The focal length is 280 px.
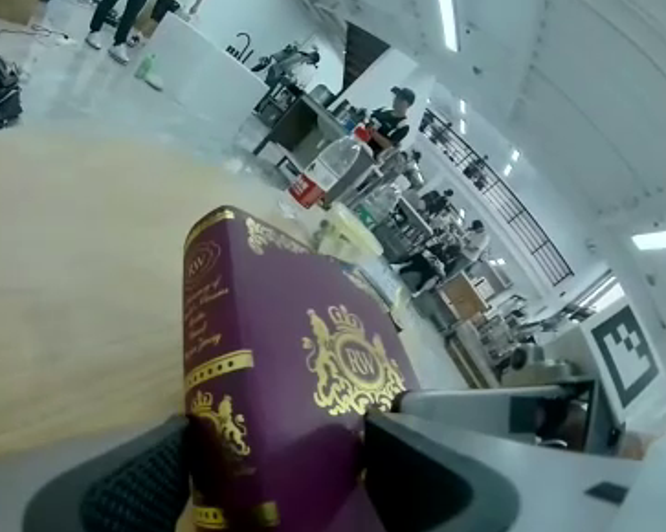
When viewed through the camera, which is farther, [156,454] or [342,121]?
[342,121]

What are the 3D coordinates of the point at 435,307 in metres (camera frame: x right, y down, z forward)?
(1.431, 0.556, 3.797)

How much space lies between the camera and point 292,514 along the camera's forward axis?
0.077 m

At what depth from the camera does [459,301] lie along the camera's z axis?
3684 millimetres

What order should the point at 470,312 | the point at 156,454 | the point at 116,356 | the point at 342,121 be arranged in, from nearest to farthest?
1. the point at 156,454
2. the point at 116,356
3. the point at 342,121
4. the point at 470,312

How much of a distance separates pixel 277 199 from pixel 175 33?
2.671 meters

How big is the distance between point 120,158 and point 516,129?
457.5 cm

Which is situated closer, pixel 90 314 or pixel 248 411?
pixel 248 411

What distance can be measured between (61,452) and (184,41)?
2.919 meters

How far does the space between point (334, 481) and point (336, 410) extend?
0.030 metres

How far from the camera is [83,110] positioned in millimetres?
895

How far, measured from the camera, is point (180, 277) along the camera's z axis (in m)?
0.224

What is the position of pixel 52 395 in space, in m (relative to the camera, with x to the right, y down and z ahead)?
(-0.143, 0.067, 0.089)

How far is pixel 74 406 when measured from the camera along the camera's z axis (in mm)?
96

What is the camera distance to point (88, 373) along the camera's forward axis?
11.3cm

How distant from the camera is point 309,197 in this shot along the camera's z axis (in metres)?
0.550

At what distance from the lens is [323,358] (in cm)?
11.8

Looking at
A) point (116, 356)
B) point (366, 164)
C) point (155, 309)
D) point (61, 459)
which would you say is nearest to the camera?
point (61, 459)

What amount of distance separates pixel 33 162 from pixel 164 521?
0.969 ft

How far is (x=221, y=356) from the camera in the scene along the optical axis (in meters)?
0.096

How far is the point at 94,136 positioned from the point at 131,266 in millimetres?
205

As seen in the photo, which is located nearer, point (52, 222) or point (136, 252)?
point (52, 222)

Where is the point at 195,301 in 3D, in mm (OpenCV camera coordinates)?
(-58, 15, 106)
